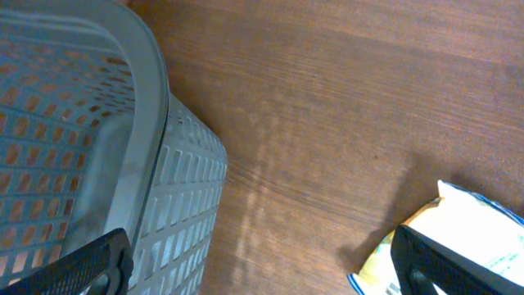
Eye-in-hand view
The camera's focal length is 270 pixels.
Sideways adjustment for the grey perforated plastic basket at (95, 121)?
Answer:
27.2 centimetres left
How far does the hand need to go straight ahead to be even with the grey perforated plastic basket?
Answer:
33.0 centimetres
